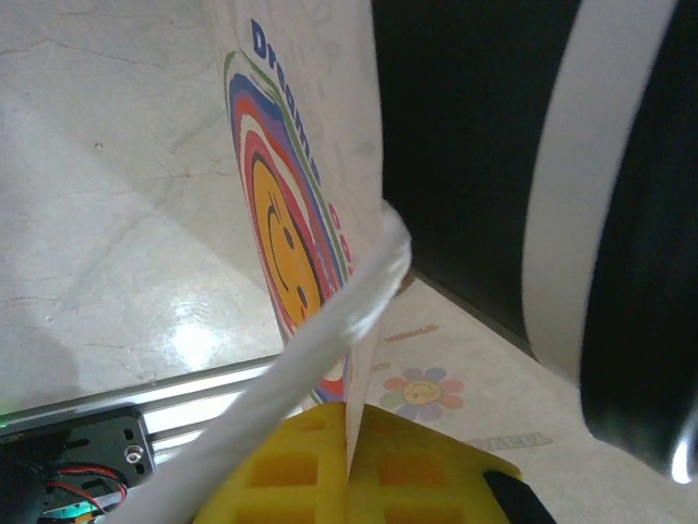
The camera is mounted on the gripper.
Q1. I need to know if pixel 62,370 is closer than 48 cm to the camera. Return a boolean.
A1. True

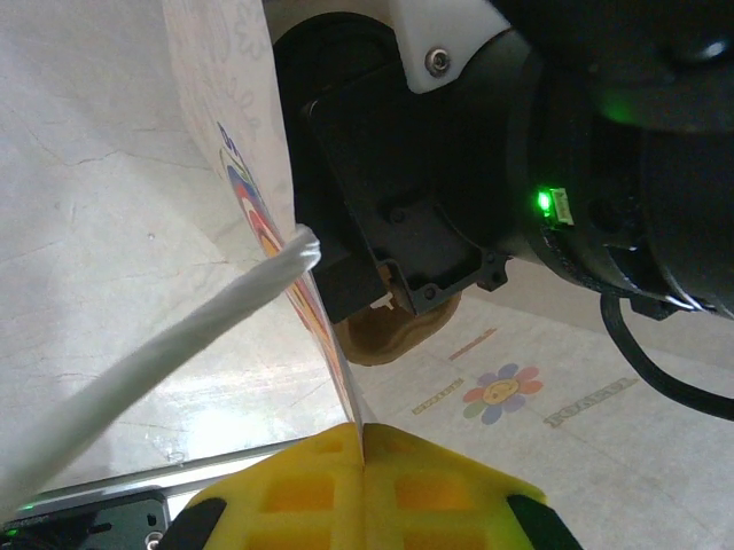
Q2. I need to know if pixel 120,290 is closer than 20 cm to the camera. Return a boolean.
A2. False

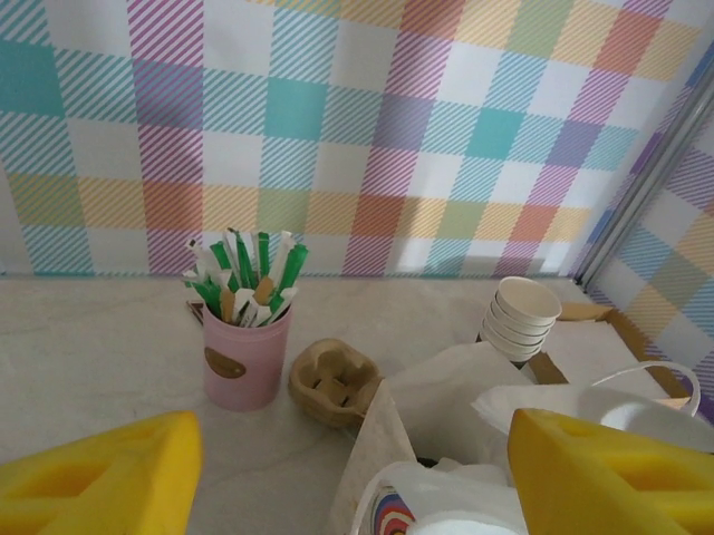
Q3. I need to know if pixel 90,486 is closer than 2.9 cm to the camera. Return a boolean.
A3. False

